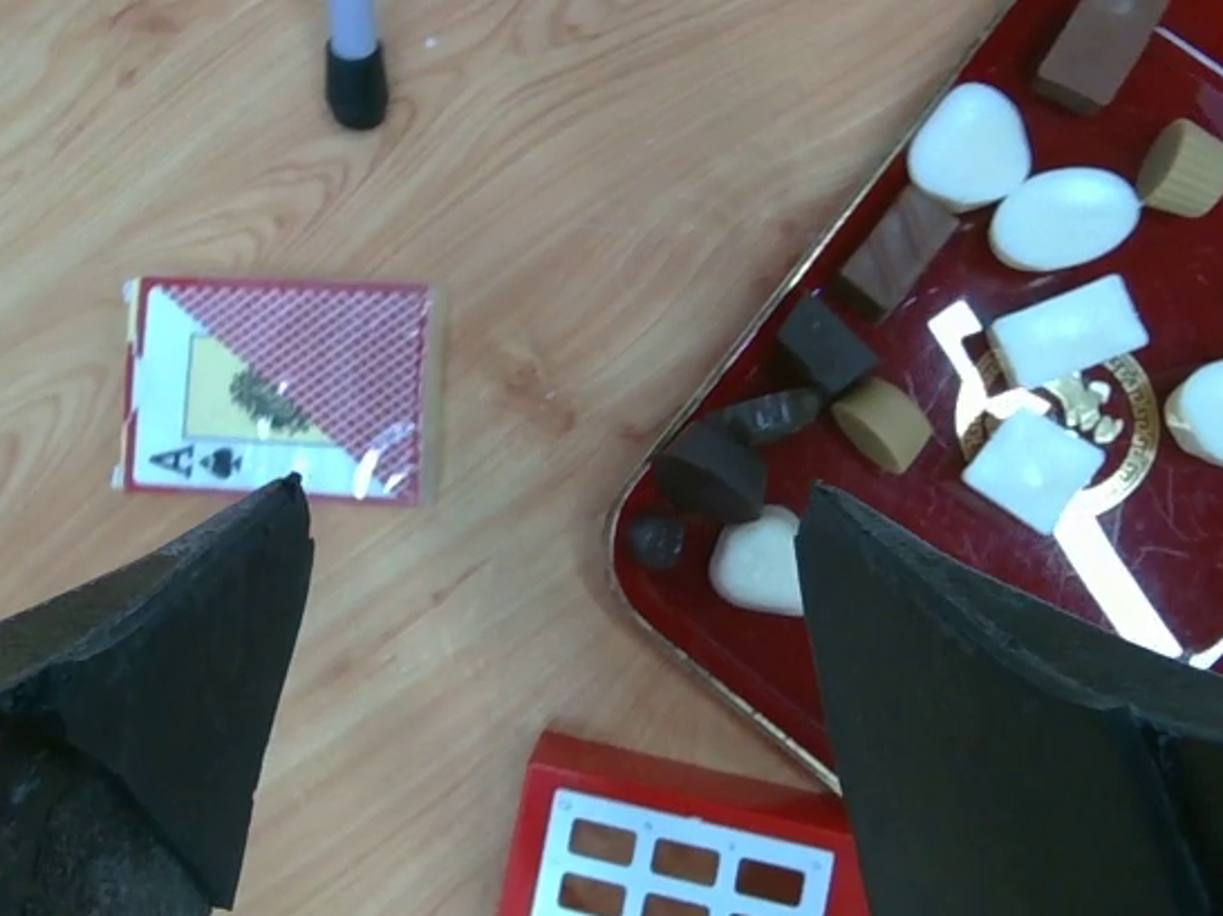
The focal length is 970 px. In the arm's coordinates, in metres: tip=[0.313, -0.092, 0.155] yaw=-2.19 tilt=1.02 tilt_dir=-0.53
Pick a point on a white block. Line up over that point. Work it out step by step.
White block: pixel (1062, 334)
Where the gripper would land: (618, 503)
Gap right in the image ≈ 0.120 m
Gap up in the image ≈ 0.046 m
Image right, in the arm's axes = (cos(yaw), sin(yaw)) = (cos(-2.19), sin(-2.19)) = (-0.580, -0.814)
Image up, in the arm's axes = (-sin(yaw), cos(yaw)) = (0.814, -0.580)
Move = gap right · image right + gap up · image up = 0.120 · (-0.580, -0.814) + 0.046 · (0.814, -0.580) = (-0.032, -0.124) m
Goal = tip + move = (0.313, -0.092) + (-0.032, -0.124) = (0.281, -0.216) m
Distance to move = √((-0.032)² + (-0.124)²) = 0.128 m
Lined up before the move (within 0.02 m)? 0.128 ≥ 0.02, so no
